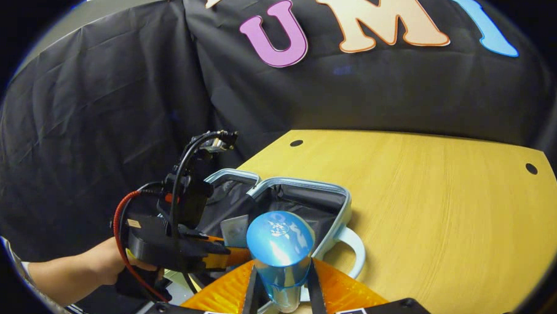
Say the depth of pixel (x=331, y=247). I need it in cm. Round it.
30
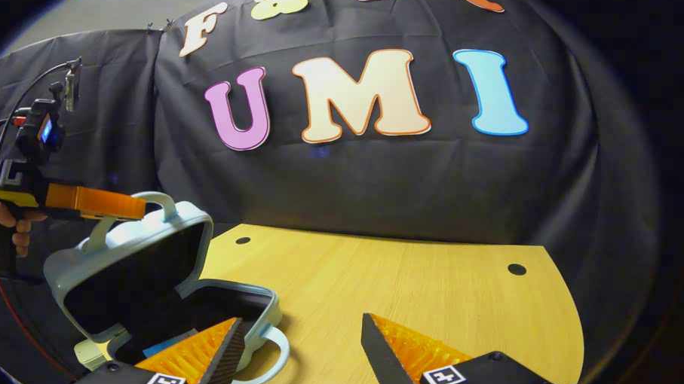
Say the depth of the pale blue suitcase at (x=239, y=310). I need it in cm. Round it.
40
